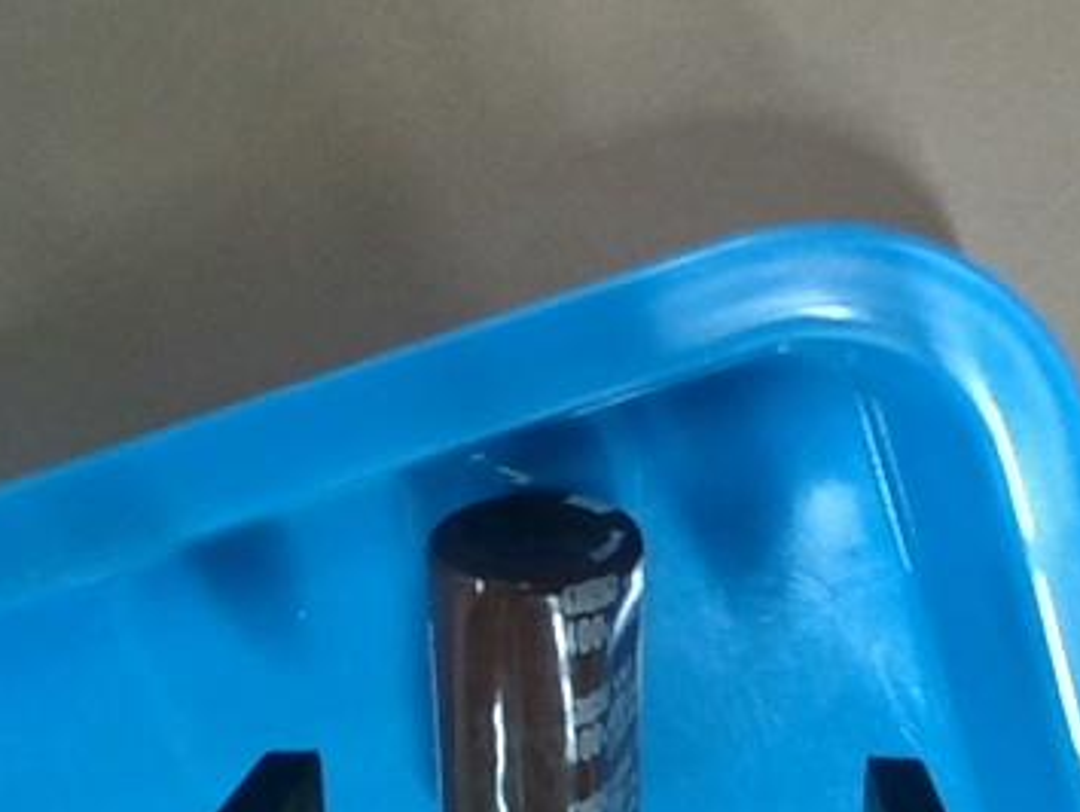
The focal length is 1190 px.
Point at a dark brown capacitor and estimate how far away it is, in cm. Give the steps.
Pixel: (538, 572)
Endpoints: (437, 726), (639, 726)
Apparent size = 639 − 437 = 202 px
Real size ≈ 2.8 cm
Distance = focal length × real size / apparent size = 1190 × 2.8 / 202 = 16.5 cm
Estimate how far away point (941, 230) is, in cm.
16.8
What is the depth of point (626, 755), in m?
0.168
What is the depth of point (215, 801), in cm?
18.9
